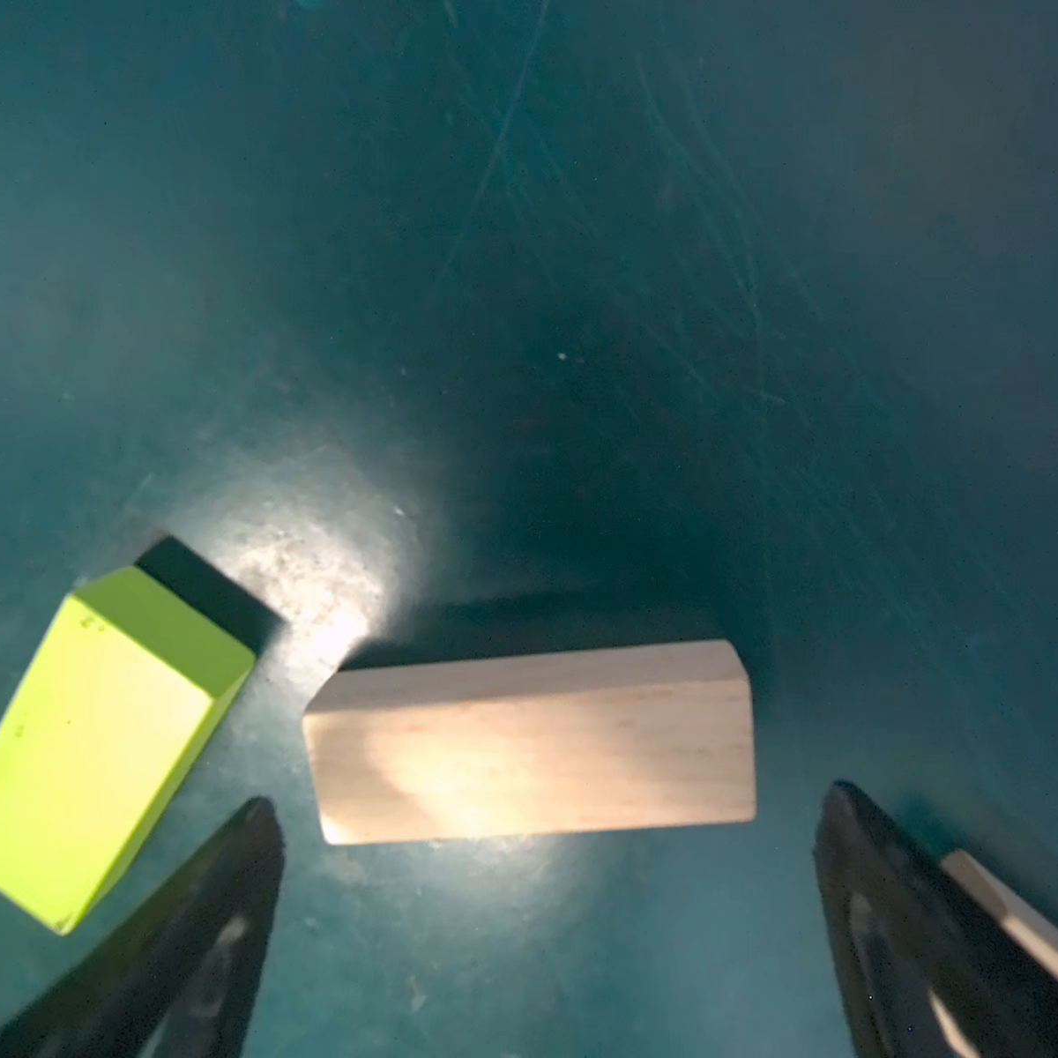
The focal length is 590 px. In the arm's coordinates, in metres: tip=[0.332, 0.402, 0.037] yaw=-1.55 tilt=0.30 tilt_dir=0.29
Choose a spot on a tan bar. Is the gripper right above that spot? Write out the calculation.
Tan bar: at (533, 743)
Going straight down, the gripper lands at: (529, 791)
Error right in the picture ≈ 0.001 m
Error up in the picture ≈ 0.009 m
Picture right, in the arm's axes = (cos(yaw), sin(yaw)) = (cos(-1.55), sin(-1.55)) = (0.021, -1.000)
Picture up, in the arm's axes = (-sin(yaw), cos(yaw)) = (1.000, 0.021)
Move = error right × picture right + error up × picture up = 0.001 × (0.021, -1.000) + 0.009 × (1.000, 0.021) = (0.009, -0.001) m
New position = tip + move = (0.332, 0.402) + (0.009, -0.001) = (0.341, 0.401) m
Distance to move = √(0.009² + (-0.001)²) = 0.009 m
Lined up (within 0.02 m)? 0.009 < 0.02, so yes
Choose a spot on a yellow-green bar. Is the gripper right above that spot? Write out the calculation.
Yellow-green bar: at (95, 743)
Going straight down, the gripper lands at: (529, 791)
Error right in the picture ≈ -0.078 m
Error up in the picture ≈ 0.006 m
Picture right, in the arm's axes = (cos(yaw), sin(yaw)) = (cos(-1.55), sin(-1.55)) = (0.021, -1.000)
Picture up, in the arm's axes = (-sin(yaw), cos(yaw)) = (1.000, 0.021)
Move = error right × picture right + error up × picture up = -0.078 × (0.021, -1.000) + 0.006 × (1.000, 0.021) = (0.004, 0.078) m
New position = tip + move = (0.332, 0.402) + (0.004, 0.078) = (0.336, 0.480) m
Distance to move = √(0.004² + 0.078²) = 0.078 m
Lined up (within 0.02 m)? 0.078 ≥ 0.02, so no
